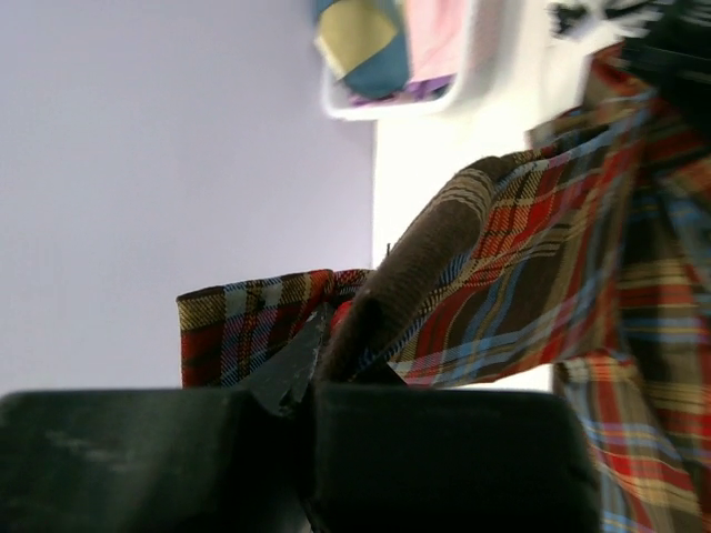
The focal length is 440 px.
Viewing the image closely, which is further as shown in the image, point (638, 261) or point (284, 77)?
point (284, 77)

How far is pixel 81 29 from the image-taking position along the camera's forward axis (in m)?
0.458

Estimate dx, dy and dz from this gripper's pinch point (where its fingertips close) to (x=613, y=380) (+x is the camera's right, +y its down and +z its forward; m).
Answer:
(0.252, 0.088, 0.263)

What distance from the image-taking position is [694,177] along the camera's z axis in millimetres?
361

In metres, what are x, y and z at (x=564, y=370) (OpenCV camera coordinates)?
(0.223, 0.106, 0.461)

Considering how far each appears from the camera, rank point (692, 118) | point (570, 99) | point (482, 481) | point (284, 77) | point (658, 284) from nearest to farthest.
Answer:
point (482, 481), point (692, 118), point (658, 284), point (570, 99), point (284, 77)

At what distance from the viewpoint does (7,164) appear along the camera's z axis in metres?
0.427

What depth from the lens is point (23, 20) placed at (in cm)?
42.7

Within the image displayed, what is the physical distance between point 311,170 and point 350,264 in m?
0.164

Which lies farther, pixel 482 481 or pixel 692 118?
pixel 692 118

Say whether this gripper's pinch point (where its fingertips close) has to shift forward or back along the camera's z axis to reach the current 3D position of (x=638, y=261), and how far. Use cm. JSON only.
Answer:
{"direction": "forward", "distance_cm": 26.1}

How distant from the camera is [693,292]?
37.5 cm

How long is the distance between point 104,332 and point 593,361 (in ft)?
1.737

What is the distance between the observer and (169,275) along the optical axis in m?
0.539

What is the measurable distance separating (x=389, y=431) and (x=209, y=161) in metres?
0.580

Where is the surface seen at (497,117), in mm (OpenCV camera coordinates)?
(177, -192, 544)

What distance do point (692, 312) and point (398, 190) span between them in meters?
0.415

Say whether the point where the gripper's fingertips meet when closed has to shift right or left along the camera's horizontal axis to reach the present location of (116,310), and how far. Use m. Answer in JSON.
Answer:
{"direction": "left", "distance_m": 0.272}

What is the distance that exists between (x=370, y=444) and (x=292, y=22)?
69.6 centimetres

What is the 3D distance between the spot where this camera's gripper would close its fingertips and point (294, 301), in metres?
0.016

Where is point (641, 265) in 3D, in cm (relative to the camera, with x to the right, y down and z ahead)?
(27.0, -0.4, 40.8)

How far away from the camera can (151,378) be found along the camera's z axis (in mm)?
535

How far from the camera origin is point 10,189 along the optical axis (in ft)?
1.409

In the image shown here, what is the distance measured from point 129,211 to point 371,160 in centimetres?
38.3

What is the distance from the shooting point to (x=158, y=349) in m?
0.537

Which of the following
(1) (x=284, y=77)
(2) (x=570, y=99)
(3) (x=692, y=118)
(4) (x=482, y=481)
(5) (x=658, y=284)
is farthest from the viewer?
(1) (x=284, y=77)

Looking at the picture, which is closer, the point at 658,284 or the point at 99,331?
the point at 658,284
